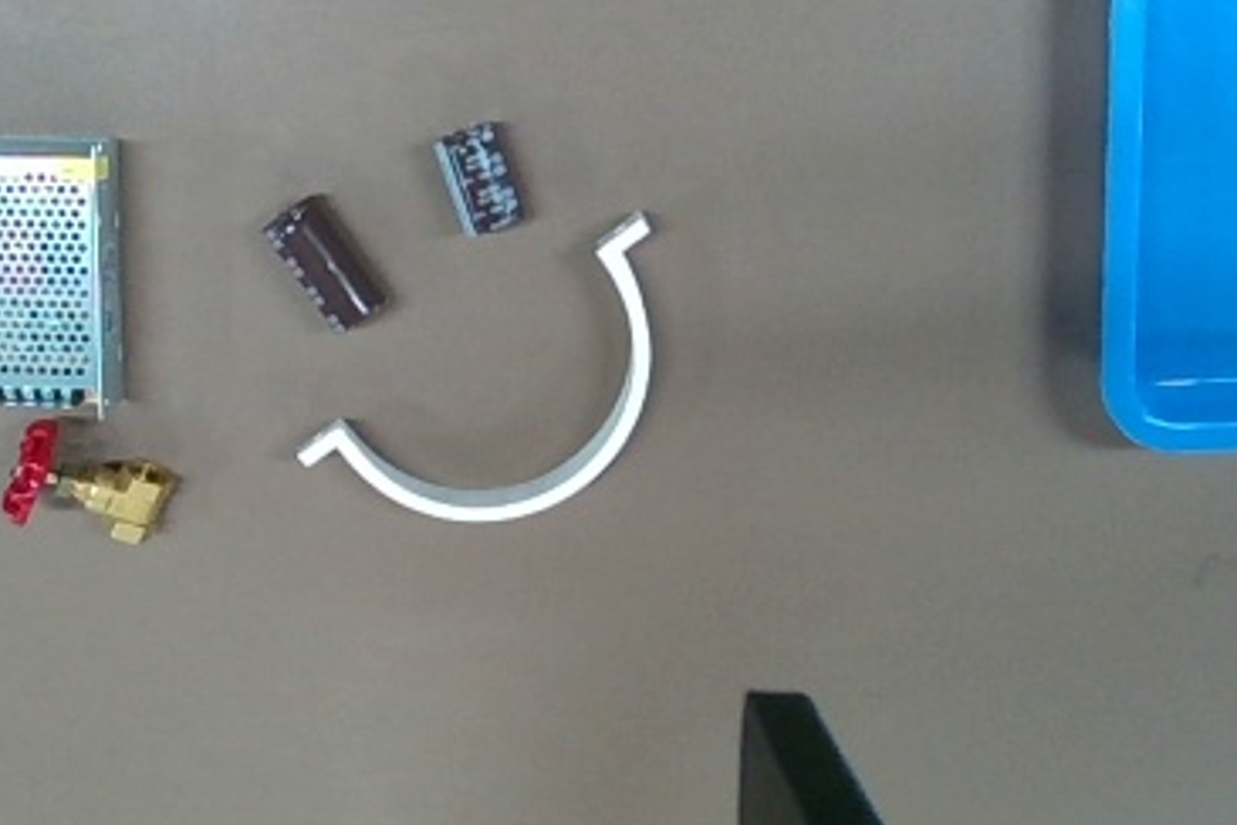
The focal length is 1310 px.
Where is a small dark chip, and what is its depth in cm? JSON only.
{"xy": [309, 238], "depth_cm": 61.1}
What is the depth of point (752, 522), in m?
0.646
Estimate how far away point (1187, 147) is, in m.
0.601
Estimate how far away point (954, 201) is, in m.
0.613
